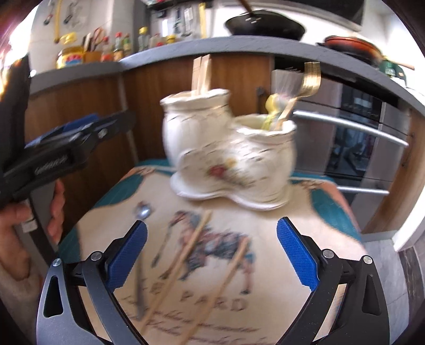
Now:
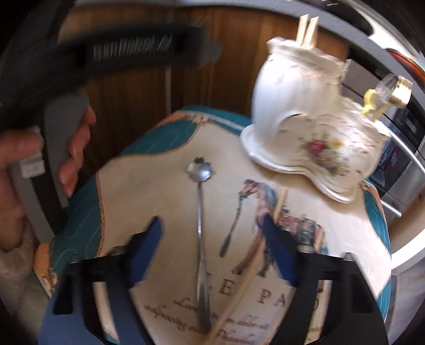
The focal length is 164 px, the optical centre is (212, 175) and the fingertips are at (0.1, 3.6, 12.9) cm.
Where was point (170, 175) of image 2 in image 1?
[122, 217]
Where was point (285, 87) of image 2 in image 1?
[173, 135]
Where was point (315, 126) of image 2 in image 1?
[205, 156]
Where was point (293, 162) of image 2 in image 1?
[212, 188]
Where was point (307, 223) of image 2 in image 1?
[230, 235]
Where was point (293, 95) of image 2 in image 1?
[180, 139]
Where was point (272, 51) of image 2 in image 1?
[166, 108]
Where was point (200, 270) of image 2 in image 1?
[138, 277]
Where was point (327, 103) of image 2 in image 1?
[211, 133]
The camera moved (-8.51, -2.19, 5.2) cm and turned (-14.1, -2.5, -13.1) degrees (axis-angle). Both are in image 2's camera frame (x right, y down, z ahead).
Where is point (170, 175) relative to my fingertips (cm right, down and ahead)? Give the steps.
In image 1: (122, 217)
Lens distortion: too large to triangulate
Depth by eye ≈ 17.7 cm
Right of the camera ≈ -4.7 cm
Down from the camera ≈ 0.0 cm
Offset = (right, down, depth) - fingertips = (-4.7, 0.0, 17.7) - (0.1, 3.6, 12.9) = (-4.8, -3.6, 4.8) cm
If I closed now, would that point be between the fingertips? no
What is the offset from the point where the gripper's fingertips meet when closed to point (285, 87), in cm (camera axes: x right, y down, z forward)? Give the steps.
In image 1: (173, 135)
Lens distortion: too large to triangulate
Depth by eye ≈ 11.8 cm
Right of the camera ≈ 6.4 cm
Down from the camera ≈ -7.7 cm
Offset = (right, down, depth) - fingertips = (6.4, -7.7, 11.8) - (0.1, 3.6, 12.9) = (6.3, -11.3, -1.1) cm
If I closed now, would that point be between the fingertips? no
